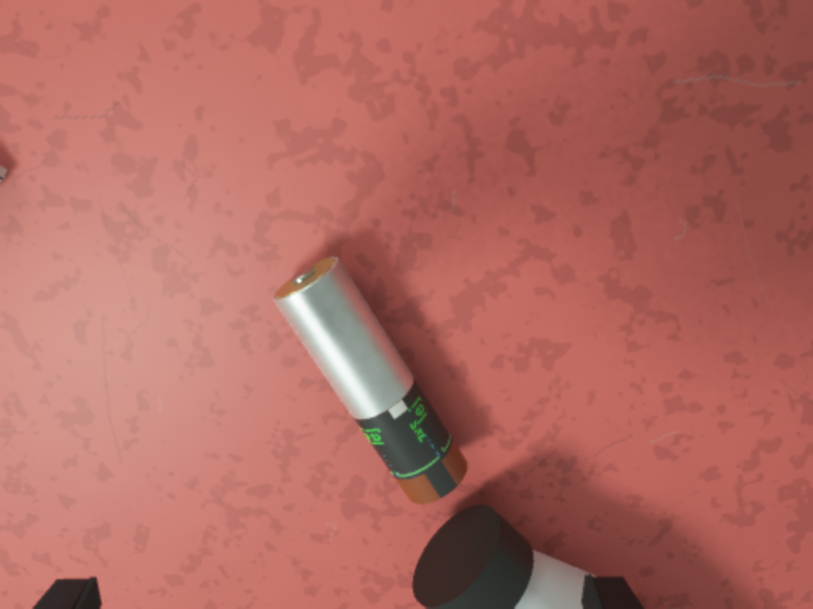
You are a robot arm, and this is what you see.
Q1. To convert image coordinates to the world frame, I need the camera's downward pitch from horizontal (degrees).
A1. 68

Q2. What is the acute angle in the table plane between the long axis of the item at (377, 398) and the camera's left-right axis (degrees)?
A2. 60

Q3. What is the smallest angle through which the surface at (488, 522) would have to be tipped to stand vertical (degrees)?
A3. 0

